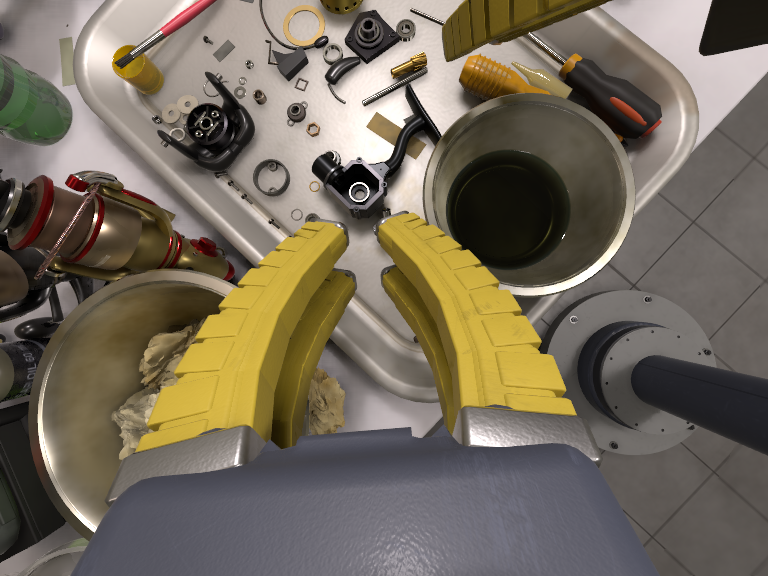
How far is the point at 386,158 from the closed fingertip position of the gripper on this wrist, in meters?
0.131

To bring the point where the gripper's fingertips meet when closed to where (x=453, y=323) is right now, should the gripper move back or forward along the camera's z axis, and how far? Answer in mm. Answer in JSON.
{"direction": "back", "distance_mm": 67}

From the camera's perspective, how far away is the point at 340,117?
0.238 metres

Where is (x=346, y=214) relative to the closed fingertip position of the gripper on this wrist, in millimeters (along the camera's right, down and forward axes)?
(-23, -47, 89)

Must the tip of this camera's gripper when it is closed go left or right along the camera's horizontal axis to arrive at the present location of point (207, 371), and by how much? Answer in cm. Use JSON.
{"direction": "left", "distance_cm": 3.7}

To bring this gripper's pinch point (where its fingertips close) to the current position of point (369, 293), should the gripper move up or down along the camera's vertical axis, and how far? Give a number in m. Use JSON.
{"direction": "down", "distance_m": 0.021}

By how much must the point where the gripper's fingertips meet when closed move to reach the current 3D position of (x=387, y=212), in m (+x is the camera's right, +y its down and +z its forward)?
(0.013, -0.042, 0.063)

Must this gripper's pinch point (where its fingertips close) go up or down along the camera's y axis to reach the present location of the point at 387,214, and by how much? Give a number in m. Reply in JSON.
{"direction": "up", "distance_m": 0.041}

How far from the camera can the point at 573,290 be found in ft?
3.111

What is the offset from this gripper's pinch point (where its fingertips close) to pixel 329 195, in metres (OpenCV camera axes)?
(-0.038, -0.064, 0.090)

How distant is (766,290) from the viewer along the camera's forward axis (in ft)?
2.999

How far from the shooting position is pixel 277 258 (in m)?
0.108

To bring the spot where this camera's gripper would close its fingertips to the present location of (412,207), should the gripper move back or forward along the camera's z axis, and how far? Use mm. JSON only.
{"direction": "forward", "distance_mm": 86}

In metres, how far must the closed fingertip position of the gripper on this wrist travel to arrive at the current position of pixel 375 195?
0.086

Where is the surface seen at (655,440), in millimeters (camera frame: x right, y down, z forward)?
(881, 495, 874)

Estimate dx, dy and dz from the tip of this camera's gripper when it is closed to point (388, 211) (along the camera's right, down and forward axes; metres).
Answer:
(0.013, -0.043, 0.063)

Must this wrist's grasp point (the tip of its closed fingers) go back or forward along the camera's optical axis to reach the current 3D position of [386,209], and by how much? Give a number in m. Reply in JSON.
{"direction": "forward", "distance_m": 0.067}
